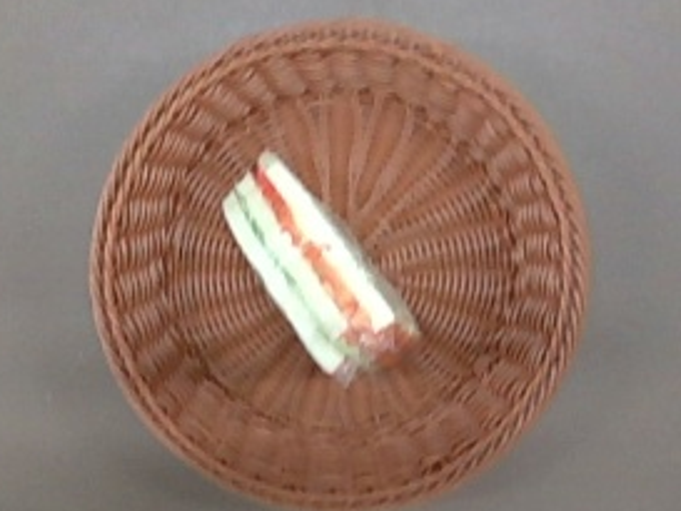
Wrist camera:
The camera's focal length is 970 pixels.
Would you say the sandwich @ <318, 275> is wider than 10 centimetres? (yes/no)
No
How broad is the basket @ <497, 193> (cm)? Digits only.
29.3
